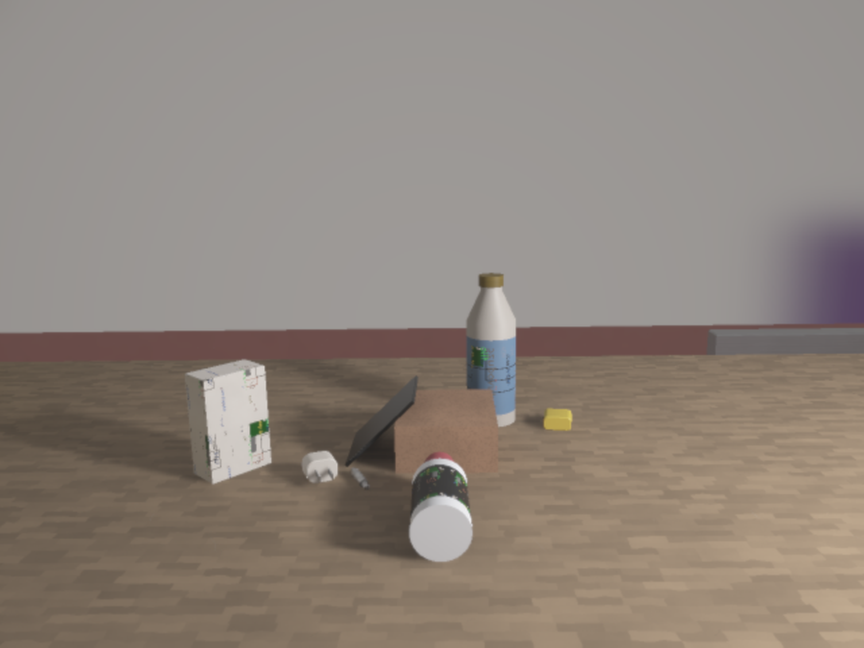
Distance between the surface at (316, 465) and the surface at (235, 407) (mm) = 102
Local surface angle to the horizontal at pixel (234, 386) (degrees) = 90
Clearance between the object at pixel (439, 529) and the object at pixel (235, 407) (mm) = 180
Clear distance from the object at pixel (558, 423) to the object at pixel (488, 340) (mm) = 36
